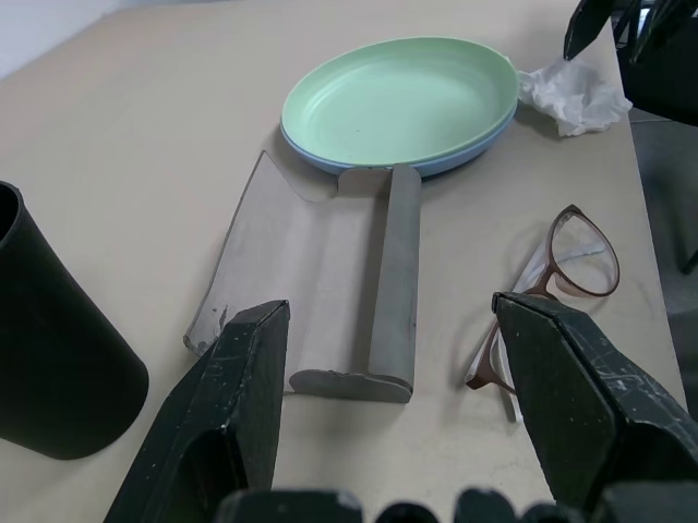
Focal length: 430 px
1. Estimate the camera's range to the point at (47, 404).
6.6 inches, roughly.
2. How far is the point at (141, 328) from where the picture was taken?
Its depth is about 9.6 inches.
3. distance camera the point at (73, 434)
Depth: 7.3 inches.
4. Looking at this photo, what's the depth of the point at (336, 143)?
Around 13.1 inches.
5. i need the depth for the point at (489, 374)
Its depth is about 7.2 inches.
